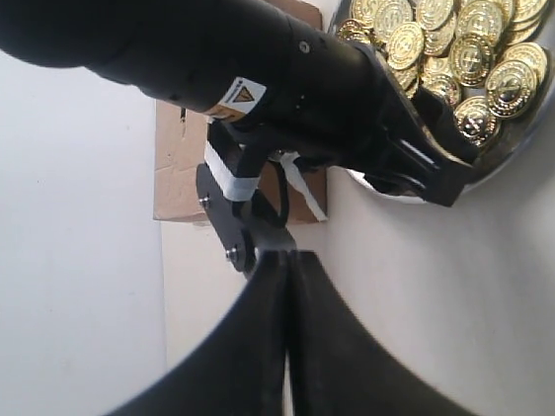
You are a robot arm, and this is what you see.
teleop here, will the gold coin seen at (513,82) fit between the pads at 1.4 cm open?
no
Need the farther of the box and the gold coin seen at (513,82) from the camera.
My answer is the box.
